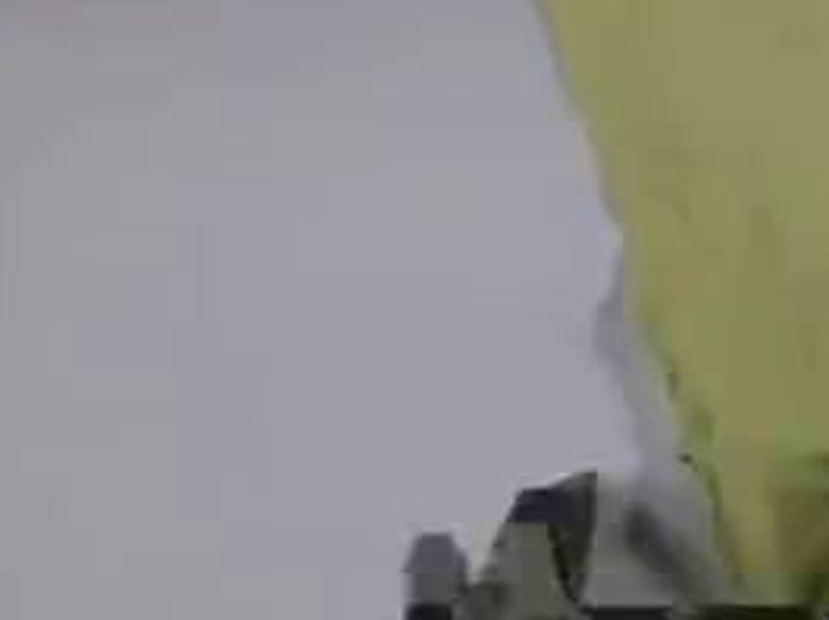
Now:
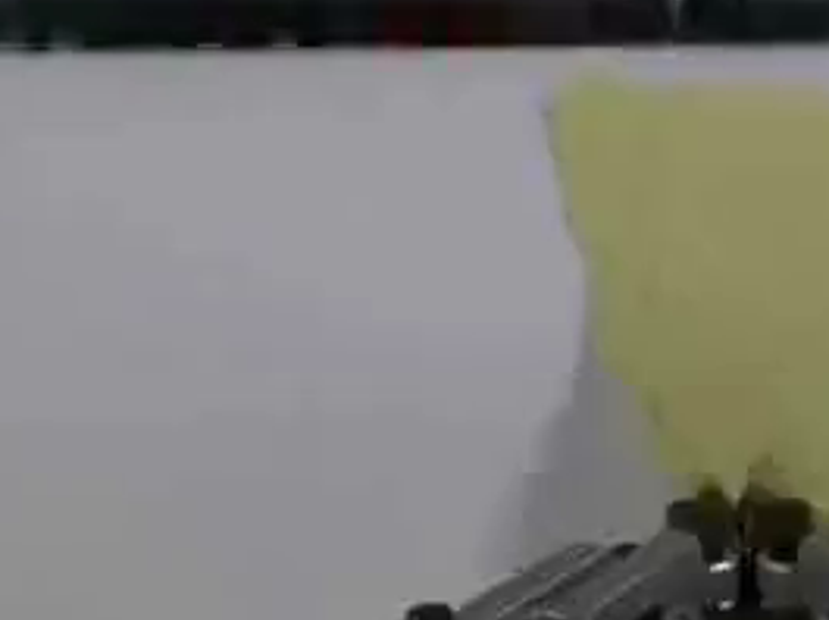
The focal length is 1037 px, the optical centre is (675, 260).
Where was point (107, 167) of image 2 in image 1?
[48, 96]
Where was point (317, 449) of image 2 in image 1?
[263, 373]
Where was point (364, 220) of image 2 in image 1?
[320, 129]
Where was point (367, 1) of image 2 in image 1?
out of view
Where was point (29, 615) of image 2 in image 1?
out of view
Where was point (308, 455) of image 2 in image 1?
[253, 380]
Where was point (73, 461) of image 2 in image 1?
out of view
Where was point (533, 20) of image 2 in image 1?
out of view
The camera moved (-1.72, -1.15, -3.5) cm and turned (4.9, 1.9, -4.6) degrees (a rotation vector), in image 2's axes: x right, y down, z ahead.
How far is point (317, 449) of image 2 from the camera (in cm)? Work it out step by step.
In image 1: (263, 373)
Lens distortion: small
Without the rotation = (263, 373) rotated by (-4.9, -1.9, 4.6) degrees = (206, 430)
Disparity in x = 206 - 317 = -111 px
Pixels from centre = 206 - 675 = -469 px
Depth = (focal length * move right - pixels from centre * move ahead) / disparity = (1037 * (-1.72) - (-469) * (-3.5)) / (-111) = (-1783.64 - 1641.5) / (-111) = -3425.14 / (-111) = 30.9 cm
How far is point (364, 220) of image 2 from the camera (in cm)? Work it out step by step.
In image 1: (320, 129)
Lens distortion: small
Without the rotation = (320, 129) rotated by (-4.9, -1.9, 4.6) degrees = (292, 188)
Disparity in x = 292 - 364 = -72 px
Pixels from centre = 292 - 675 = -383 px
Depth = (focal length * move right - pixels from centre * move ahead) / disparity = (1037 * (-1.72) - (-383) * (-3.5)) / (-72) = (-1783.64 - 1340.5) / (-72) = -3124.14 / (-72) = 43.4 cm
